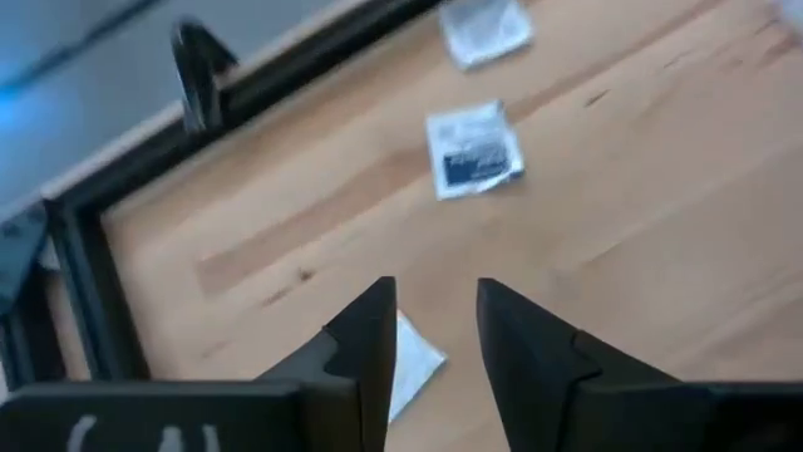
Please say distance from gripper finger tip until the white wrapper at (413, 365).
=> 0.125m.
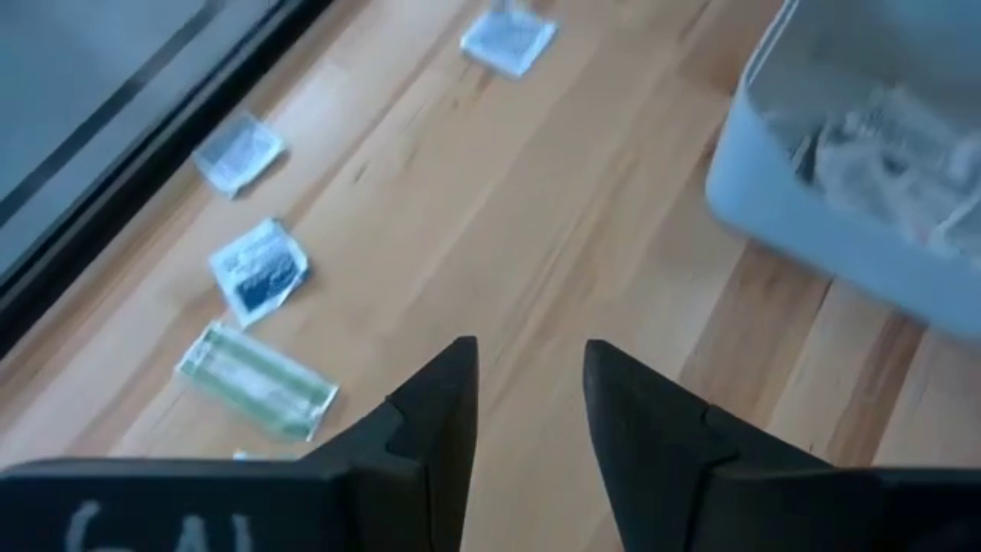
Please say distance from gripper finger tip until the pale green strip at (256, 377).
=> 0.206m.
